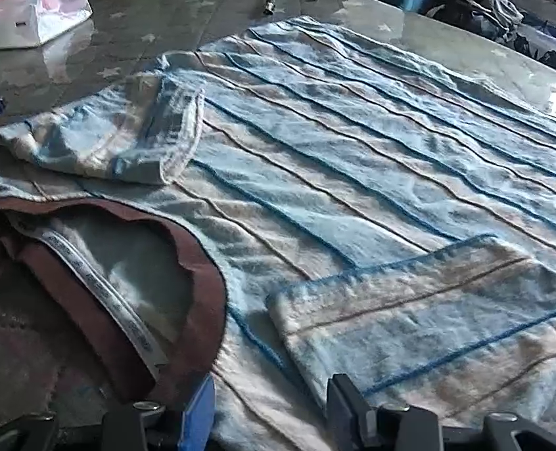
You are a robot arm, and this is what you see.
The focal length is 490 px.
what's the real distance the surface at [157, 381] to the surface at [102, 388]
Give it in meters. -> 0.026
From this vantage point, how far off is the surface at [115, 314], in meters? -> 0.213
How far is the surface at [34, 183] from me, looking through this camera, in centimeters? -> 28.1
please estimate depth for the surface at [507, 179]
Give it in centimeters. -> 32.6
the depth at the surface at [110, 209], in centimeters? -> 25.5
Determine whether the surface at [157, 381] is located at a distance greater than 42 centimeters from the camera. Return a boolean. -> False
